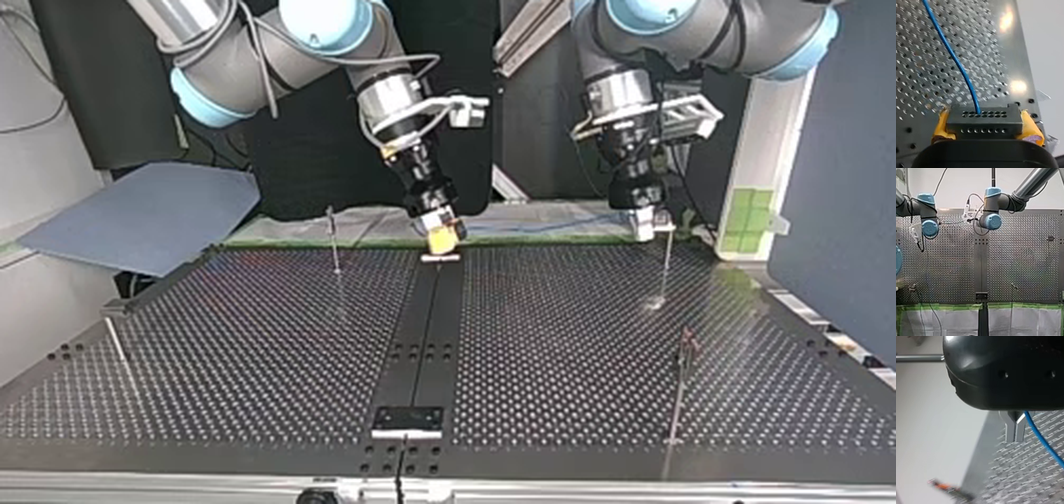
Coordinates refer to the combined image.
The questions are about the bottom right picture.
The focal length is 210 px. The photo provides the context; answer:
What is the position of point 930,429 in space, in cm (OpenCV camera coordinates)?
(-34.2, 6.7, 152.1)

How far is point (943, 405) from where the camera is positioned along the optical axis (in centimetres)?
163.3

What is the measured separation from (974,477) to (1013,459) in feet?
0.274

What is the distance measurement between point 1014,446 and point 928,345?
2.027m

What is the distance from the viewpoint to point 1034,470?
15.11 inches

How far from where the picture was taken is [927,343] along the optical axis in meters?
2.232

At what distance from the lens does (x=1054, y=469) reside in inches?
14.65

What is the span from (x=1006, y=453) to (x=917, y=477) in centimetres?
102.5

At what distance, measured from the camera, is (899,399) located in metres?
1.845

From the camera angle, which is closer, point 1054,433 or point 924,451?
point 1054,433

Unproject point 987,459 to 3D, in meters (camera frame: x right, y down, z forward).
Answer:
(0.016, 0.081, 0.432)

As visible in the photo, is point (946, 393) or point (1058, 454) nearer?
point (1058, 454)

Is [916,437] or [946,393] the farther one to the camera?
[946,393]

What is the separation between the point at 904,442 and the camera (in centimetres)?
152.6

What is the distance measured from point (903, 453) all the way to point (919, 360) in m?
0.839

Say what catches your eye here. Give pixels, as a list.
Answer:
- blue cable (1060, 461)

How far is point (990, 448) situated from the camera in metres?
0.446

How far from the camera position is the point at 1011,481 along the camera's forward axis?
388 millimetres
